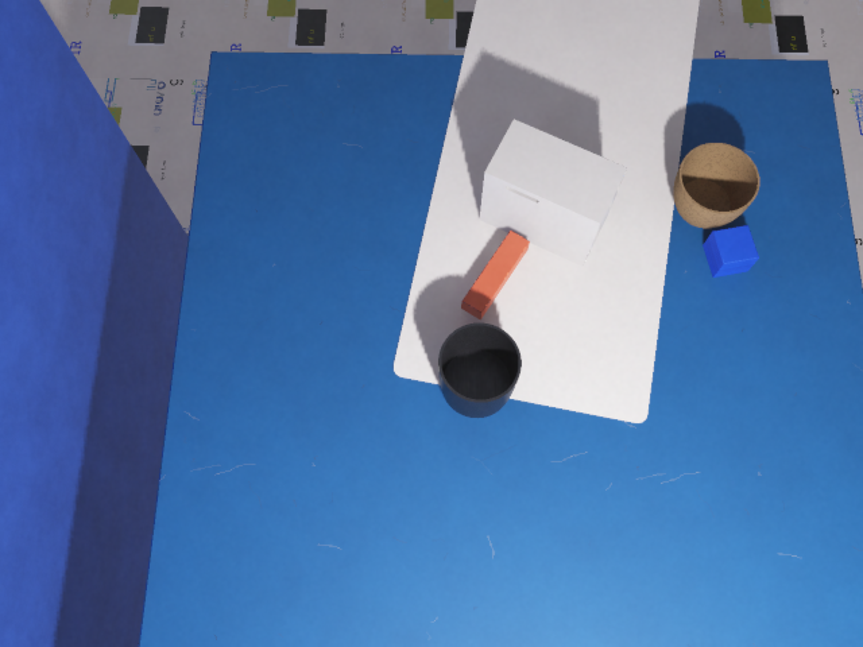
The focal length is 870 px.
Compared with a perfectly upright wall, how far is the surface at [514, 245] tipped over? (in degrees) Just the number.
89

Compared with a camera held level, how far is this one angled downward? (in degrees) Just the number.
71

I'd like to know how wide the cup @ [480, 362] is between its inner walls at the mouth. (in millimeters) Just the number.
66

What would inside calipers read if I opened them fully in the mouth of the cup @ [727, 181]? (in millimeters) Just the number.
70

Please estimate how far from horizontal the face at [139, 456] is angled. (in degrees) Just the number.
90

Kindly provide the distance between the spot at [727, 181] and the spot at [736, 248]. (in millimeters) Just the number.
82

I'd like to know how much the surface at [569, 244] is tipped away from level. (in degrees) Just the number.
90

